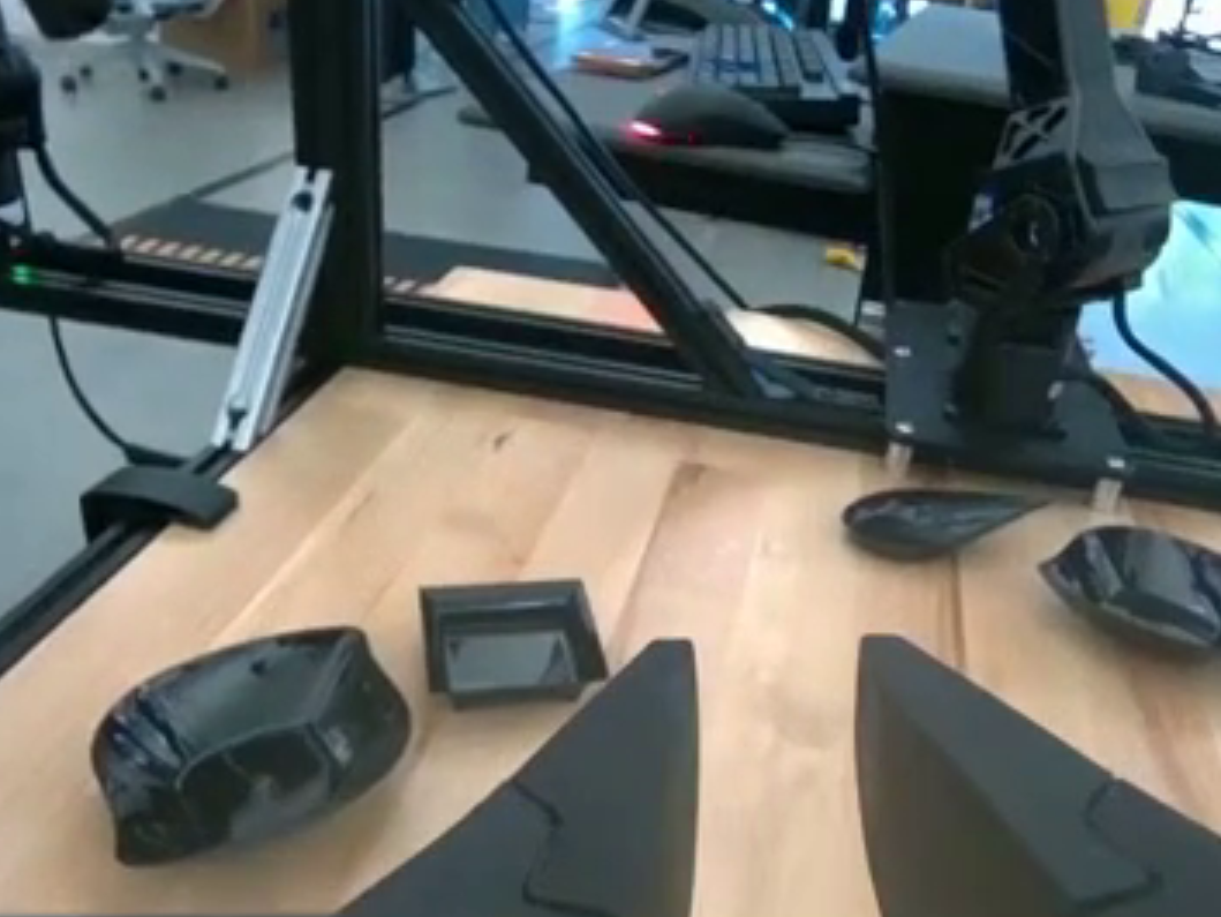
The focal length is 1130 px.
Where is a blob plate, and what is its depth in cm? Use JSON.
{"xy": [257, 728], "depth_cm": 33.8}
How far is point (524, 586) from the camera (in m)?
0.43
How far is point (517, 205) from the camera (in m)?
3.42
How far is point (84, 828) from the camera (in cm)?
32.8
